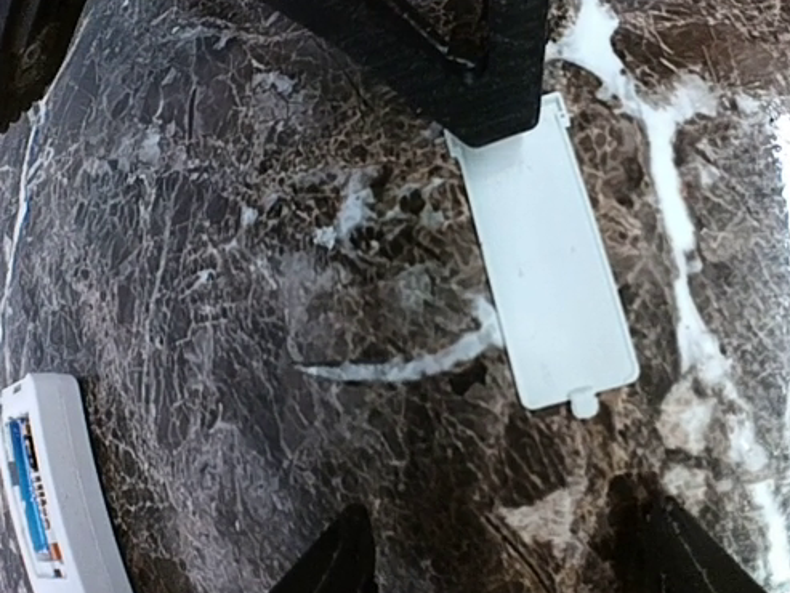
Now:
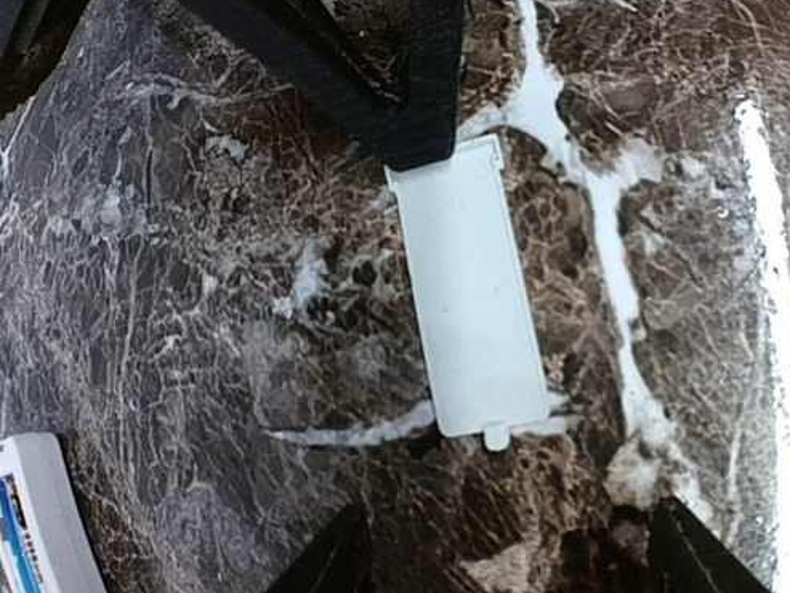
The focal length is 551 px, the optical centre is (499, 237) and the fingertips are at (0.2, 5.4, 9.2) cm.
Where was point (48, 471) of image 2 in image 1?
[66, 414]
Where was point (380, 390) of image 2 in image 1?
[423, 321]
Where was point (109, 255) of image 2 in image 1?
[145, 192]
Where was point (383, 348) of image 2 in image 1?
[429, 277]
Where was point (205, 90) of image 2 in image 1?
[254, 30]
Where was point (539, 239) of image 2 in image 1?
[594, 168]
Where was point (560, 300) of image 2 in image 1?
[614, 229]
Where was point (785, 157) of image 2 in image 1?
out of view
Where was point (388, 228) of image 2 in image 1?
[439, 156]
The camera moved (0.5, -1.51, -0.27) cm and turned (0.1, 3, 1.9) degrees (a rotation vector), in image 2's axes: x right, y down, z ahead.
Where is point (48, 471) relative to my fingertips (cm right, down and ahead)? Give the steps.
In image 1: (66, 414)
Lens distortion: too large to triangulate
Depth ≈ 11.8 cm
Right of the camera ≈ -13.8 cm
Down from the camera ≈ 7.2 cm
From the fingertips = (right, down, depth) - fingertips = (-13.8, 7.2, 11.8) - (0.2, 5.4, 9.2) = (-14.0, 1.8, 2.6) cm
Would closing now pinch that exact spot? no
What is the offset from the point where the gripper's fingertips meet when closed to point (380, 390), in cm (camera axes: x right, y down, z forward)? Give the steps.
In image 1: (423, 321)
Lens distortion: too large to triangulate
Depth ≈ 11.6 cm
Right of the camera = (x - centre x) × depth / focal length = (380 - 499) × 11.6 / 551 = -2.5 cm
Down from the camera = (y - centre y) × depth / focal length = (390 - 237) × 11.6 / 551 = 3.2 cm
From the fingertips = (right, down, depth) - fingertips = (-2.5, 3.2, 11.6) - (0.2, 5.4, 9.2) = (-2.7, -2.2, 2.4) cm
Would closing now pinch that exact spot? no
